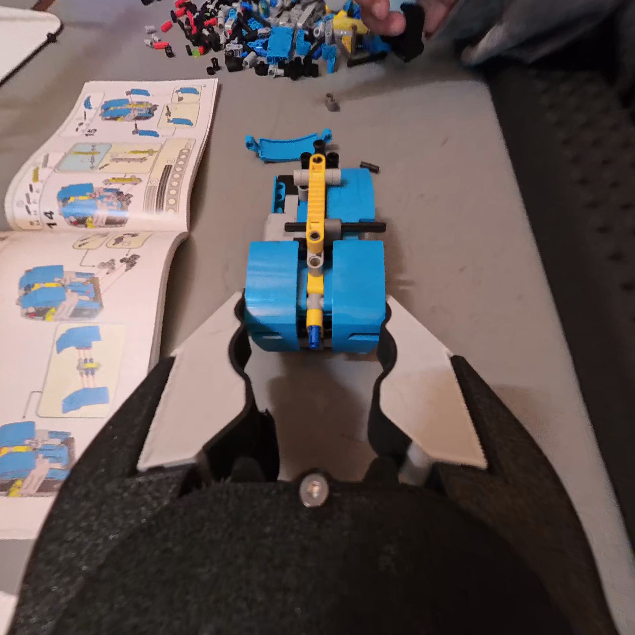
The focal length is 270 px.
**Question:** Tell me the distance from the viewpoint to the grey table at 446,240.
**Answer:** 19.7 centimeters

**Question:** Tell me the distance from the viewpoint to the loose curved blue panel at 292,146.
**Answer:** 23.1 centimeters

**Question:** Tell me the distance from the viewpoint to pixel 522,188.
**Answer:** 21.3 centimeters

**Question:** Tell me the distance from the viewpoint to pixel 378,170.
**Answer:** 22.0 centimeters

**Question:** Tell me the distance from the viewpoint to pixel 491,495.
**Answer:** 5.5 centimeters

**Question:** Tell me the distance from the viewpoint to pixel 370,27.
**Answer:** 24.9 centimeters

**Question:** what depth is pixel 577,48 at
**Answer:** 24.9 centimeters

**Question:** I want to know how far pixel 191,227 is from the camera.
**Answer:** 20.2 centimeters

